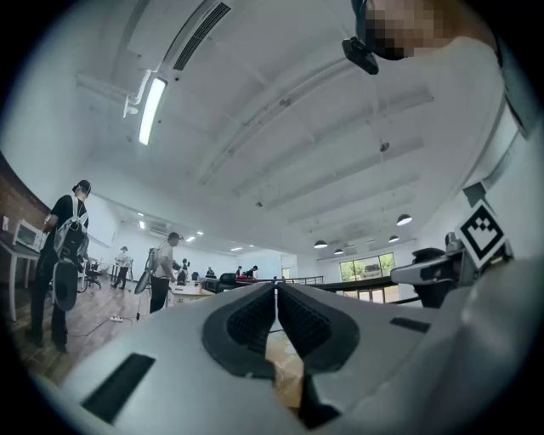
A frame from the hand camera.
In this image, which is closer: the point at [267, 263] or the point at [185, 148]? the point at [185, 148]
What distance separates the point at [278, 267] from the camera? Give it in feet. approx. 17.6 feet
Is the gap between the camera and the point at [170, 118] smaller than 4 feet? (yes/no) no
